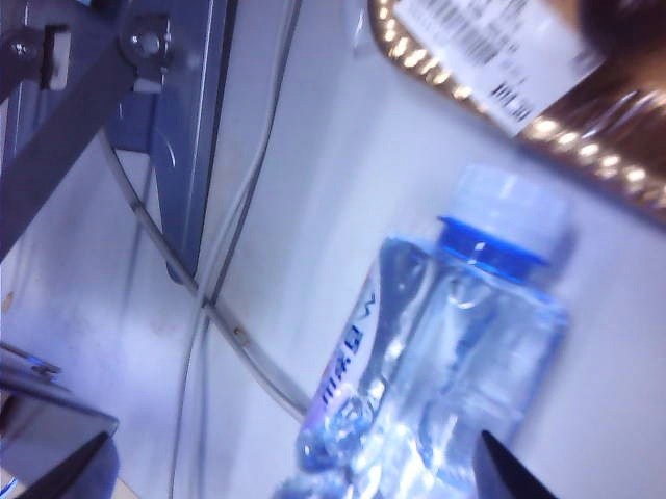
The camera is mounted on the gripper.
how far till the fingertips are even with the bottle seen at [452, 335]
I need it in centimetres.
4.7
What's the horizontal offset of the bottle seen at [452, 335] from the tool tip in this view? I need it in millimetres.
right: 42
